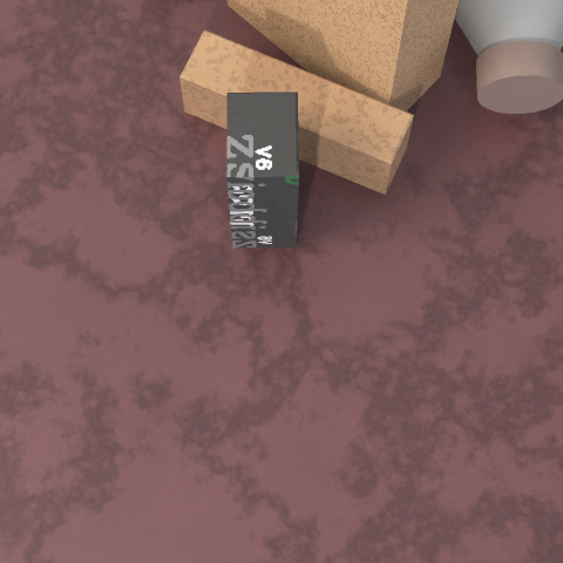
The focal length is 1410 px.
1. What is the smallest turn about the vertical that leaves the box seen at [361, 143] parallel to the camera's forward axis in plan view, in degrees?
67°
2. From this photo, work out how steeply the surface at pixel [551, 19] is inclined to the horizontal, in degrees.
42°
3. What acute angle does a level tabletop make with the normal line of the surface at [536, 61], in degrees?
78°
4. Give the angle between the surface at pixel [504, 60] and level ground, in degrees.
30°
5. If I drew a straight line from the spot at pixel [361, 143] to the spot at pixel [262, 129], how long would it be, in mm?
51 millimetres
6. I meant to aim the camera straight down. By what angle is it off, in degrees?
18°
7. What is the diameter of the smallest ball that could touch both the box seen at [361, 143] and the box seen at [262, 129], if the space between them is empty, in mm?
5 millimetres
